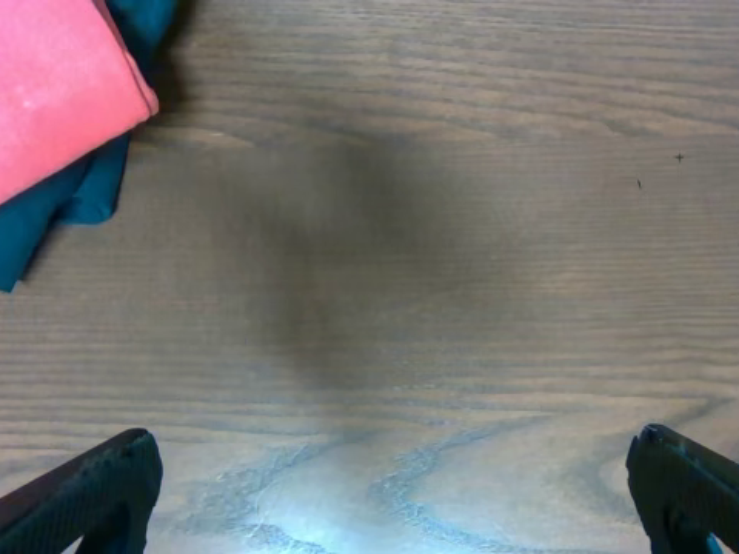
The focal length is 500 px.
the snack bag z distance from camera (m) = not in this picture
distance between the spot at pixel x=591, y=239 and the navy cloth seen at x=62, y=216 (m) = 0.328
